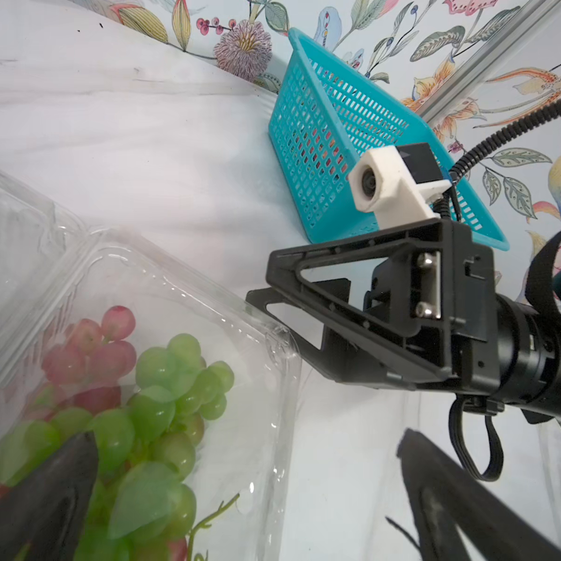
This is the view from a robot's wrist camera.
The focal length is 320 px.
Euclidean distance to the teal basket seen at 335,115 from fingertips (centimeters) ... 29.2
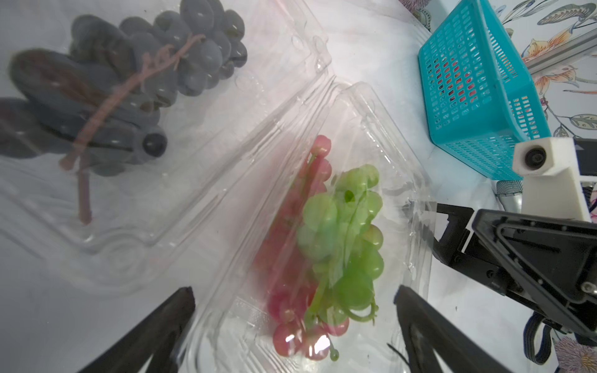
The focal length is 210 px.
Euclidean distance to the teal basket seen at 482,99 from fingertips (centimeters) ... 34.8
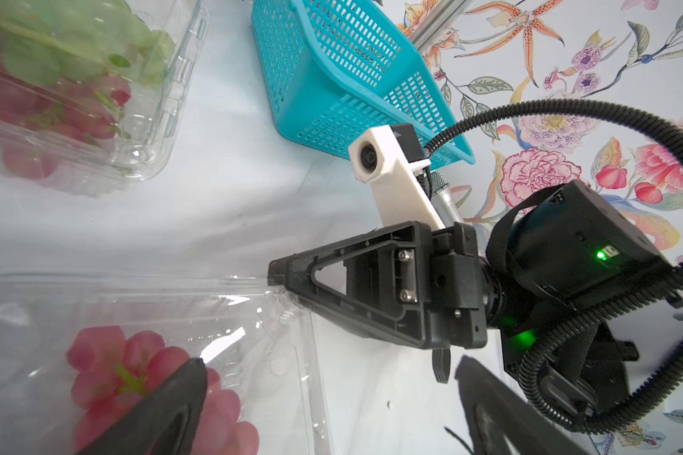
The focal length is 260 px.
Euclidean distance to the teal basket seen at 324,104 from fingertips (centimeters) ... 21.2
